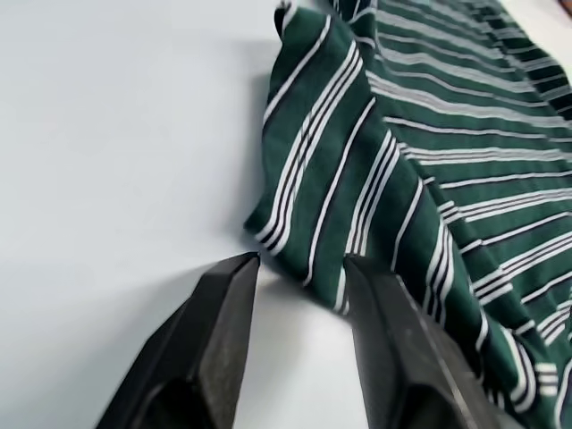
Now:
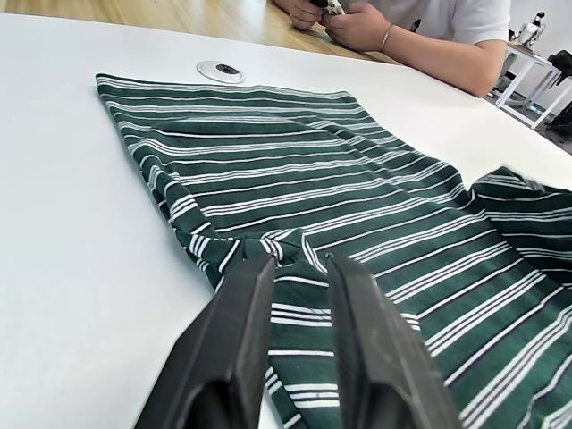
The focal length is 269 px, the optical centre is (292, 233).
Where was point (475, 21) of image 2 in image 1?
out of view
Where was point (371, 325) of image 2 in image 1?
on the gripper
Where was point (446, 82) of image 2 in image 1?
out of view
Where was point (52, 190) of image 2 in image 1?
out of view
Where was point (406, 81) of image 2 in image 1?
out of view
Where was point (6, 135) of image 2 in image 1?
out of view
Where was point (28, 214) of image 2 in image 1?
out of view
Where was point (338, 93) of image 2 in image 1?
out of view
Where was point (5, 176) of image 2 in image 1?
out of view
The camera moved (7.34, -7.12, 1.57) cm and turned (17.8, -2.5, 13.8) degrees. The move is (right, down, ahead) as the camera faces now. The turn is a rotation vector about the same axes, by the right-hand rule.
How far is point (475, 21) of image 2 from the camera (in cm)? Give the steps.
In image 1: out of view, so can't triangulate
Depth by eye ≈ 62.3 cm
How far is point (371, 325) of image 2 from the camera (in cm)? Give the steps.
In image 1: it moves with the camera, so can't triangulate
Depth by eye ≈ 6.2 cm
